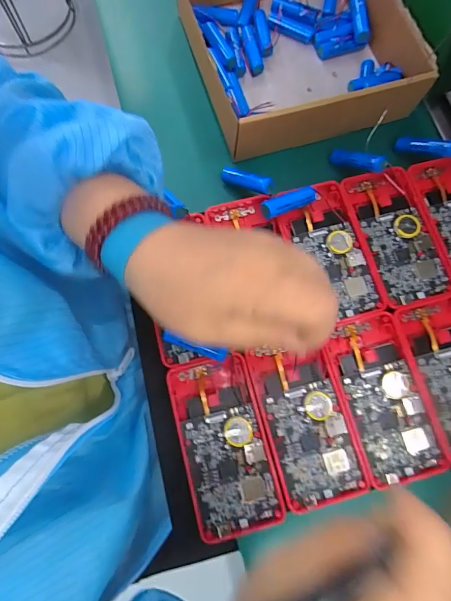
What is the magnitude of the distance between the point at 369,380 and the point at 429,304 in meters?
0.082

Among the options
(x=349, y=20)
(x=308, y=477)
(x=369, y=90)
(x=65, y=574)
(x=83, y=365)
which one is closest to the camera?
(x=65, y=574)

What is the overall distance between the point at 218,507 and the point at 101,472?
8.9cm

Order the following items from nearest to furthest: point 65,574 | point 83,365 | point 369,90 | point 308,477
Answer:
point 65,574 < point 83,365 < point 308,477 < point 369,90

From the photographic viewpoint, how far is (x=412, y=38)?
0.358 m

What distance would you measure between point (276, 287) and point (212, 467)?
0.162 meters

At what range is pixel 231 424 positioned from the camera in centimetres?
28.2

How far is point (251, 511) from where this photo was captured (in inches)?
10.66

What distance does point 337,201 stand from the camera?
1.105 feet

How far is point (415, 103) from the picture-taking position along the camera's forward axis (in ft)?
1.175

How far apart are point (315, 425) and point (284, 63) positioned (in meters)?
0.361

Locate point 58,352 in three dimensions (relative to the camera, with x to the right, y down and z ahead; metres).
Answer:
(-0.102, 0.032, 0.227)

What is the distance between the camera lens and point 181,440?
0.280 m

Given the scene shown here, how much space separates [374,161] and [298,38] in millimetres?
179

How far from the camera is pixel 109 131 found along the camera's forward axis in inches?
8.57

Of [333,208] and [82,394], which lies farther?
[333,208]

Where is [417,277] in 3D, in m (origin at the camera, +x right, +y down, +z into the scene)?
(0.160, -0.019, 0.319)

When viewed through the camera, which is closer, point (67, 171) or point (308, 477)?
point (67, 171)

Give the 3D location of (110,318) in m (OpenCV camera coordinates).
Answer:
(-0.099, 0.015, 0.316)

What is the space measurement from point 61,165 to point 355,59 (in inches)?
13.39

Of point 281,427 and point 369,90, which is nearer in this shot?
point 281,427

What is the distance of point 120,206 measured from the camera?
213mm

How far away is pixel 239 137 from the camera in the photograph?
328 mm
